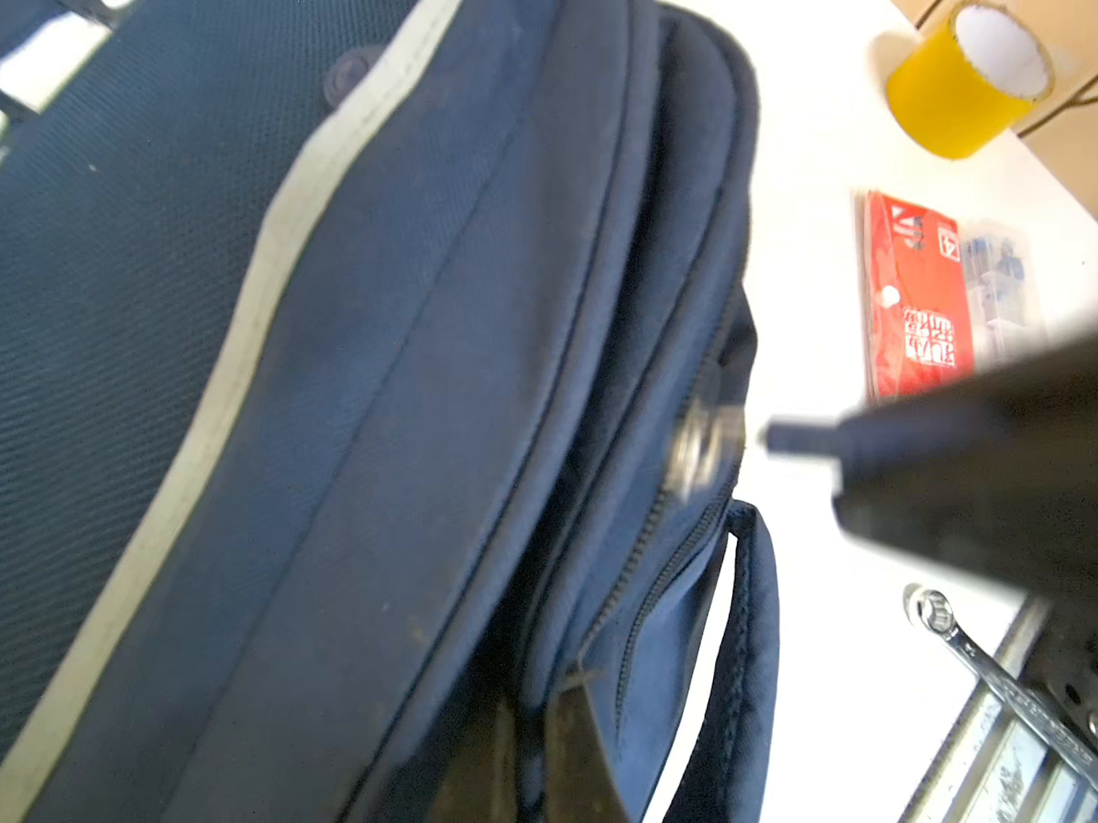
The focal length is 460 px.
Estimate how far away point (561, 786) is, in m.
0.06
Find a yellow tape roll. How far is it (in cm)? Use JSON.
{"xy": [974, 78], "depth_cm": 31.6}
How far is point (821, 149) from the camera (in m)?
0.33
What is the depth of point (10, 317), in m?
0.08
